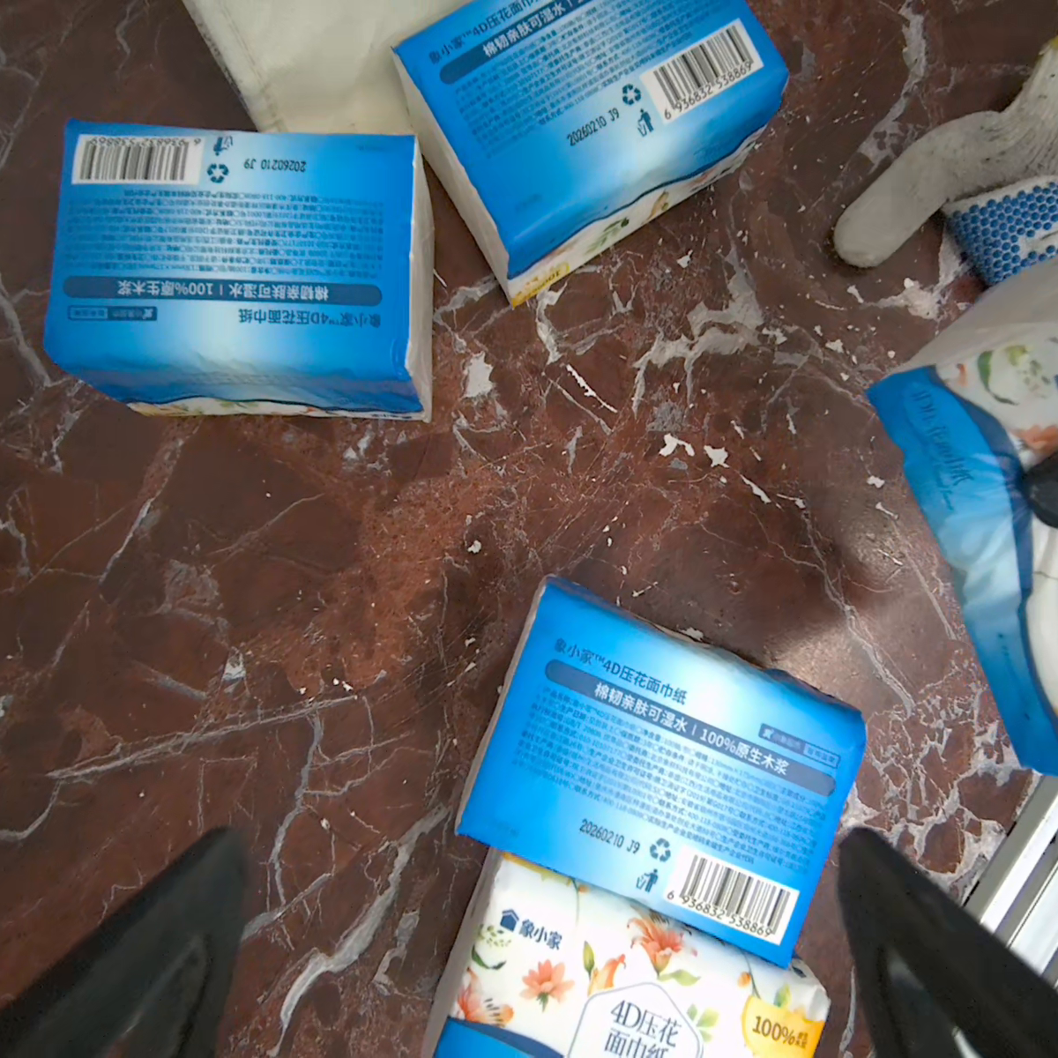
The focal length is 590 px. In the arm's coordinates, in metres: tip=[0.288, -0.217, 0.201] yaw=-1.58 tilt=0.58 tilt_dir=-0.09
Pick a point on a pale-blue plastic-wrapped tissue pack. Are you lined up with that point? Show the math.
Pale-blue plastic-wrapped tissue pack: pixel (584, 108)
Where the gripper would land: (530, 715)
Gap right in the image ≈ 0.020 m
Gap up in the image ≈ 0.213 m
Image right, in the arm's axes = (cos(yaw), sin(yaw)) = (cos(-1.58), sin(-1.58)) = (-0.009, -1.000)
Image up, in the arm's axes = (-sin(yaw), cos(yaw)) = (1.000, -0.009)
Move = gap right · image right + gap up · image up = 0.020 · (-0.009, -1.000) + 0.213 · (1.000, -0.009) = (0.213, -0.022) m
New position = tip + move = (0.288, -0.217) + (0.213, -0.022) = (0.501, -0.239) m
Length of the move = √(0.213² + (-0.022)²) = 0.214 m
Lined up (within 0.02 m)? 0.214 ≥ 0.02, so no
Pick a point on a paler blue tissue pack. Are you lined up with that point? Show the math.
Paler blue tissue pack: pixel (243, 258)
Where the gripper would land: (530, 715)
Gap right in the image ≈ -0.104 m
Gap up in the image ≈ 0.154 m
Image right, in the arm's axes = (cos(yaw), sin(yaw)) = (cos(-1.58), sin(-1.58)) = (-0.009, -1.000)
Image up, in the arm's axes = (-sin(yaw), cos(yaw)) = (1.000, -0.009)
Move = gap right · image right + gap up · image up = -0.104 · (-0.009, -1.000) + 0.154 · (1.000, -0.009) = (0.155, 0.103) m
New position = tip + move = (0.288, -0.217) + (0.155, 0.103) = (0.443, -0.114) m
Length of the move = √(0.155² + 0.103²) = 0.186 m
Lined up (within 0.02 m)? 0.186 ≥ 0.02, so no
